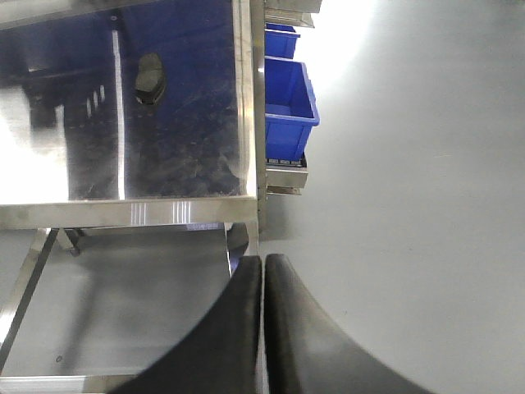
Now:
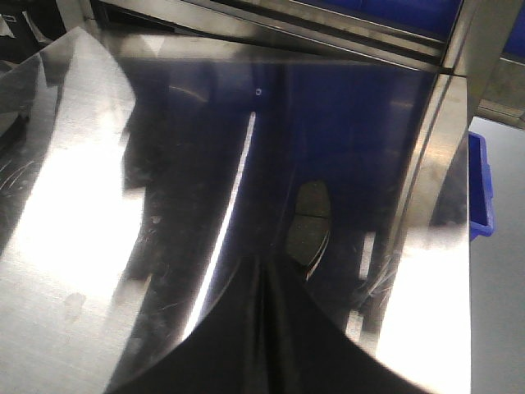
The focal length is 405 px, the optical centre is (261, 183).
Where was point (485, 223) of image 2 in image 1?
[312, 116]
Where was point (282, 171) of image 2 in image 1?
[127, 56]
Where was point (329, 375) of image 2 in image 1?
on the gripper
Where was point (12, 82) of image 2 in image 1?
out of view
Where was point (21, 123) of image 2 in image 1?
out of view
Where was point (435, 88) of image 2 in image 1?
out of view
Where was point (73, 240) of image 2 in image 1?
out of view
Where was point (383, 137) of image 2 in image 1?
[196, 29]
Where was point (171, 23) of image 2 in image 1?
out of view
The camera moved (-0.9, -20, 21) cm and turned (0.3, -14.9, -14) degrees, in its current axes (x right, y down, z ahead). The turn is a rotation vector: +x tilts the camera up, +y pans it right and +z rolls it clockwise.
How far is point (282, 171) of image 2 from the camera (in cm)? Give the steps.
Match in image 1: (127, 56)
Lens distortion: small
Corrected for the turn = (127, 56) rotated by (-0.3, 14.9, 14) degrees = (268, 48)
Shift in y = 48 - 171 = -123 px
Pixels from centre = 48 - 183 = -135 px
Depth = (focal length * move down - pixels from centre * move ahead) / shift = (405 * (-20) - (-135) * 21) / (-123) = (-8100 - (-2835)) / (-123) = -5265 / (-123) = 42.8 cm
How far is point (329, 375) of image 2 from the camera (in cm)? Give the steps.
Match in image 1: it moves with the camera, so can't triangulate
Depth: about 6.2 cm
